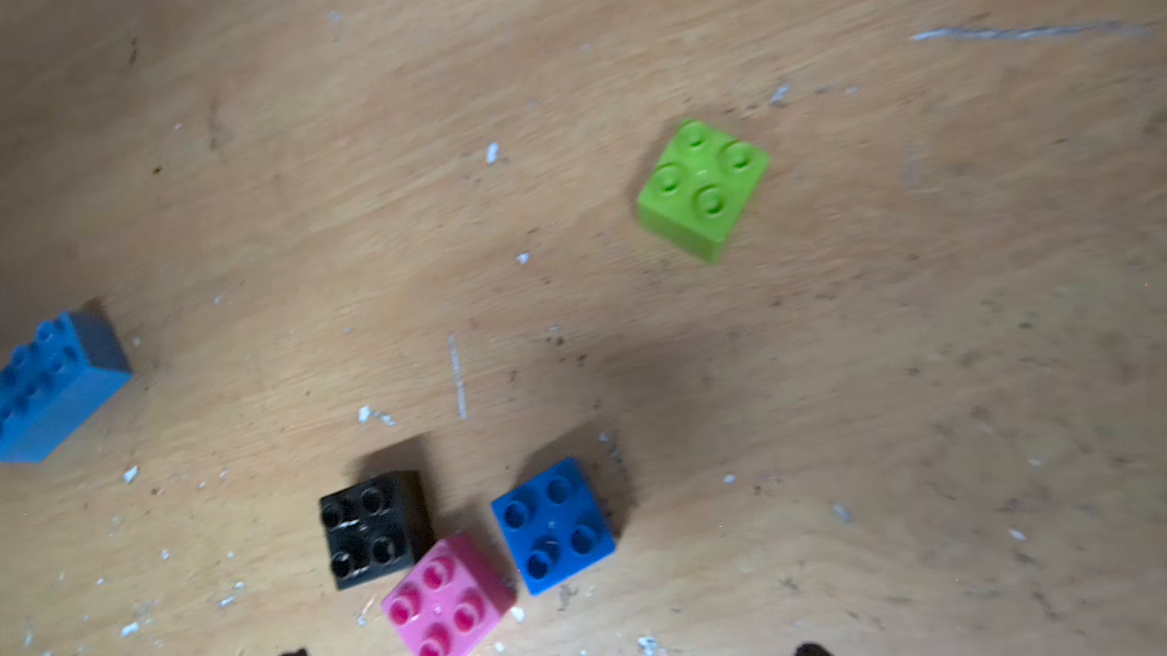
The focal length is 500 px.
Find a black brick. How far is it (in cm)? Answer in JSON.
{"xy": [373, 528], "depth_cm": 17.4}
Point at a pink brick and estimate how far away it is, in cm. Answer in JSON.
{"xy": [448, 606], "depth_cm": 16.4}
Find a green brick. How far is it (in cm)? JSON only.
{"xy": [704, 191], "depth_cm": 15.9}
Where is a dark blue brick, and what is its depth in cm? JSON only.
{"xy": [553, 525], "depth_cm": 16.0}
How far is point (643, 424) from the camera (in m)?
0.177
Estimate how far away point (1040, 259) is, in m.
0.157
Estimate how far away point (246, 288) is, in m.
0.223
